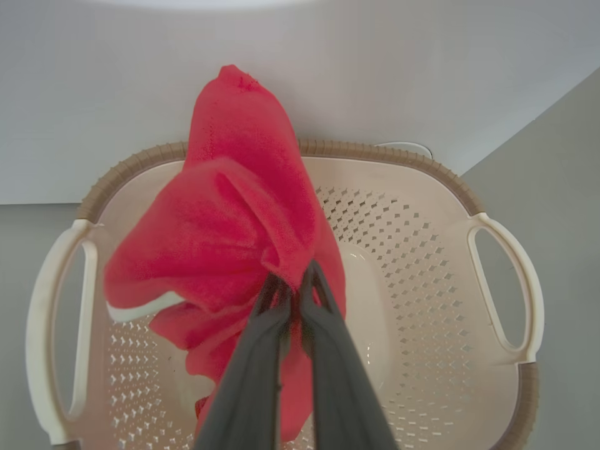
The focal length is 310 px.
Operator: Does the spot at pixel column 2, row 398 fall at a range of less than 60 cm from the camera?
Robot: Yes.
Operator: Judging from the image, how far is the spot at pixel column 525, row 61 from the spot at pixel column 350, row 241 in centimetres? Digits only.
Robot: 21.5
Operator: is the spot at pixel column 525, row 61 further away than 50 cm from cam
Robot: No.
